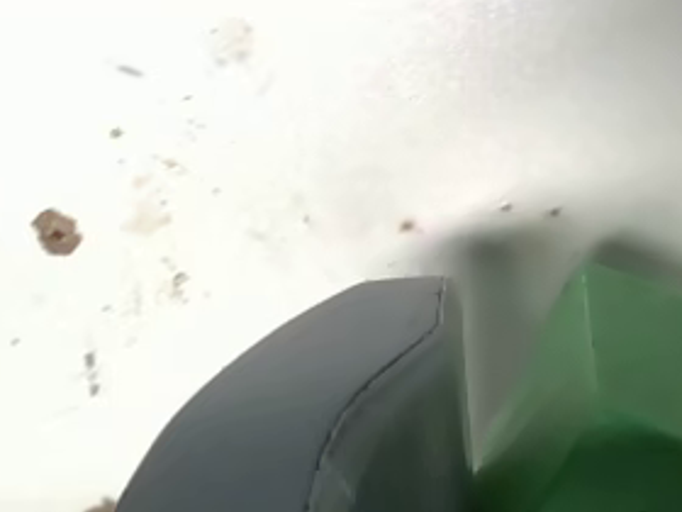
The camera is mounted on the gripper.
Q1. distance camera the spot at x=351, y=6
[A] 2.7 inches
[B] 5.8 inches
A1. [B]

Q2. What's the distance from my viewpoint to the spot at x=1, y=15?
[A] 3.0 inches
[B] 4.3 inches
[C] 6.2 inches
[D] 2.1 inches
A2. [C]

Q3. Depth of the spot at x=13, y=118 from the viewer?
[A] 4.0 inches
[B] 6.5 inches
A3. [B]

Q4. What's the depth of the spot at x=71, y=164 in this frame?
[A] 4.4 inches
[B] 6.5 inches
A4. [B]

